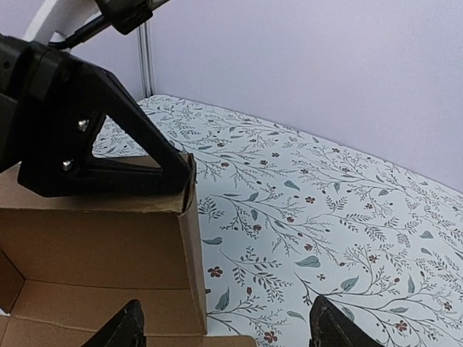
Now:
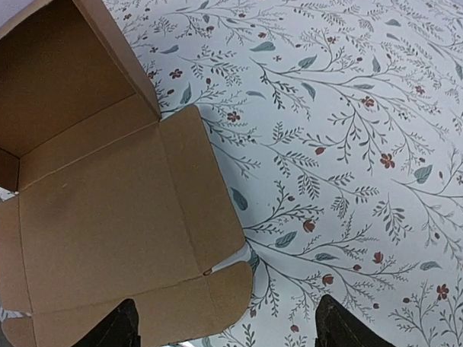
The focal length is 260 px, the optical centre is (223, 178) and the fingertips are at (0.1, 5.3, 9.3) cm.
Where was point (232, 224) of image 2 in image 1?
out of view
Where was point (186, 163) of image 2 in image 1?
out of view
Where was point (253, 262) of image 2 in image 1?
out of view
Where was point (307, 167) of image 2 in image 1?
out of view
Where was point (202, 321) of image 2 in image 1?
out of view
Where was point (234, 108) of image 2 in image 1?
[273, 328]
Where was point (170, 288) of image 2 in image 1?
out of view
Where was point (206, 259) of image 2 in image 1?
out of view
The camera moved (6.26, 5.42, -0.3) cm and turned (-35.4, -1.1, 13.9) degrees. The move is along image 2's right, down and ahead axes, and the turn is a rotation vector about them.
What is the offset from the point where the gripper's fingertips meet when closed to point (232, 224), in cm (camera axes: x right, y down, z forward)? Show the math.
Same point in image 1: out of view, so can't triangulate
Depth ≈ 23.0 cm
Right of the camera = (x - centre x) × depth / focal length = (232 - 223) × 23.0 / 260 = 0.8 cm
Down from the camera = (y - centre y) × depth / focal length = (224 - 178) × 23.0 / 260 = 4.1 cm
Offset = (right, down, depth) - fingertips = (0.8, 4.1, 23.0) - (0.1, 5.3, 9.3) = (0.7, -1.2, 13.7) cm
Is that point where the fingertips would close? no
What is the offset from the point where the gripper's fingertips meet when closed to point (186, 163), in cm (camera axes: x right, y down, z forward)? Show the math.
Same point in image 1: out of view, so can't triangulate
Depth ≈ 26.9 cm
Right of the camera = (x - centre x) × depth / focal length = (186 - 223) × 26.9 / 260 = -3.8 cm
Down from the camera = (y - centre y) × depth / focal length = (163 - 178) × 26.9 / 260 = -1.6 cm
Offset = (right, down, depth) - fingertips = (-3.8, -1.6, 26.9) - (0.1, 5.3, 9.3) = (-3.9, -6.9, 17.6) cm
Is that point where the fingertips would close? no
